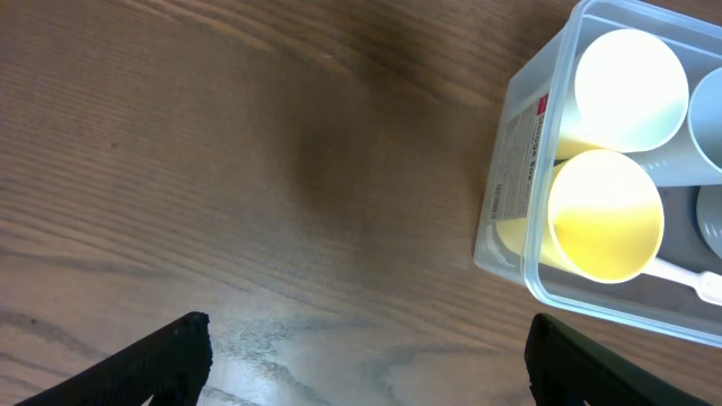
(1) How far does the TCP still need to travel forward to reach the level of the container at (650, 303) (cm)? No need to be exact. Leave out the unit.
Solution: 17
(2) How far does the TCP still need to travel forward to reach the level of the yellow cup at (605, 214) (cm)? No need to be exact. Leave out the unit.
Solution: 14
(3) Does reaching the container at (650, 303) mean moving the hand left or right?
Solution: right
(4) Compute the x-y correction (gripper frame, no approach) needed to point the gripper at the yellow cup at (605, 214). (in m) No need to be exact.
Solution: 0.16 right / 0.04 down
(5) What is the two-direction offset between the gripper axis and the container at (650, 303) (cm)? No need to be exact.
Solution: 24 right / 14 down
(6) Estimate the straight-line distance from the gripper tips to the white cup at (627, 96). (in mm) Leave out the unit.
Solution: 230
